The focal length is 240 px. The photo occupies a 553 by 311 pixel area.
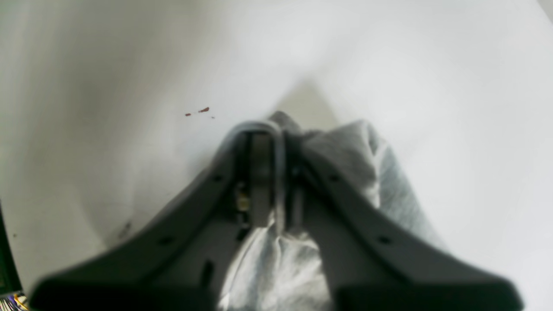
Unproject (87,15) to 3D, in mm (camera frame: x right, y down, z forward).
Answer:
(-193, -143, 238)

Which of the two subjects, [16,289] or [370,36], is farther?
[370,36]

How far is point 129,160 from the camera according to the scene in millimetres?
211

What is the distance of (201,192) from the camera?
7.7 centimetres

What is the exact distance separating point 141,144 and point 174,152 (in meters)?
0.031

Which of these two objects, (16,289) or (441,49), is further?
(441,49)

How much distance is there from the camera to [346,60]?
267 mm

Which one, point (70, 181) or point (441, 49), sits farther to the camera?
point (441, 49)

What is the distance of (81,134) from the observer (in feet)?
0.692

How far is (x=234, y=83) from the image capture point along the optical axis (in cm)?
24.3

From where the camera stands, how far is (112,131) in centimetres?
21.5

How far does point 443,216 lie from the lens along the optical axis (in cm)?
23.9

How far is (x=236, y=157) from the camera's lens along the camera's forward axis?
0.096 meters

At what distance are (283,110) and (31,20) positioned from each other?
10.44 inches

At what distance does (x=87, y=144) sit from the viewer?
0.688 feet

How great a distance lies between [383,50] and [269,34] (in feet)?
0.441

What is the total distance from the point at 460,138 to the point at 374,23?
0.166 metres

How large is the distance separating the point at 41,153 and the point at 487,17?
20.02 inches

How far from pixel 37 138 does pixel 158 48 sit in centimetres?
13.5

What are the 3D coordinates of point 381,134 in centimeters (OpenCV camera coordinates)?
(11.1, -2.3, 25.1)

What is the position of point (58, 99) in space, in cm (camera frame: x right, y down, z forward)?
(-20.1, -5.2, 21.5)
